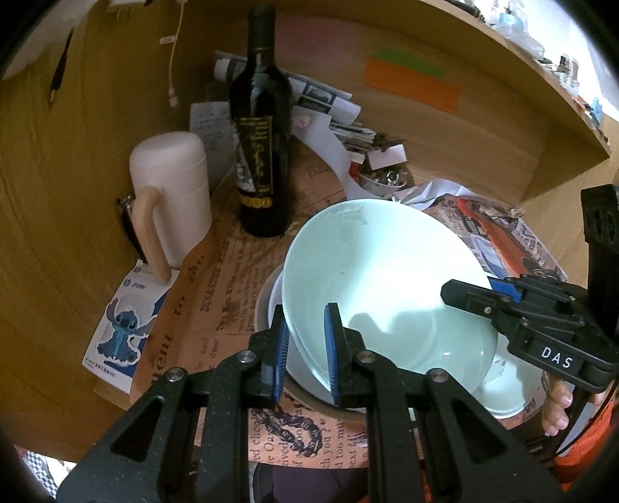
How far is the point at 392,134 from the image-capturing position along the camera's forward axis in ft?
1.401

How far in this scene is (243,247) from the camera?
1.014ft

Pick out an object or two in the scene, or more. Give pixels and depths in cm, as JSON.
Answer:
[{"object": "handle", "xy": [147, 226], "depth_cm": 15.9}, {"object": "dark wine bottle", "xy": [259, 147], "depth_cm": 23.2}, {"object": "pale mint bowl", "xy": [387, 279], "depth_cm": 17.0}]

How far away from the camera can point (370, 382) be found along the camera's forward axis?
6.9 cm

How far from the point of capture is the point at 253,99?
0.663ft

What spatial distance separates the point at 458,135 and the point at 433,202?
16.9cm

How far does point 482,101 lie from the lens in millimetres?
332

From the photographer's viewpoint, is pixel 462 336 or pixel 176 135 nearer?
pixel 462 336

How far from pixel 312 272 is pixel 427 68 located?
459 millimetres

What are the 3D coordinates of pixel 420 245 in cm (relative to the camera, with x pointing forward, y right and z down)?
(17.1, 8.7, -0.3)

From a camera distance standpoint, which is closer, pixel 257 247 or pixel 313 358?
pixel 313 358

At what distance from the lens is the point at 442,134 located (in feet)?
1.339

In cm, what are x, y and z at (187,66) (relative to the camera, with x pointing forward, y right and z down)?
(20.2, -15.4, -23.0)

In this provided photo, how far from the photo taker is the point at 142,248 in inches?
6.66

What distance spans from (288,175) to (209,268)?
0.150 meters

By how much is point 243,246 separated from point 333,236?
18.1 centimetres

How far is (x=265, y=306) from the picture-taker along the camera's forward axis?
0.154m

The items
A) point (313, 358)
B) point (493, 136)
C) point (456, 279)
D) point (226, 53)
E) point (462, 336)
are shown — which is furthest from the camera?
point (493, 136)
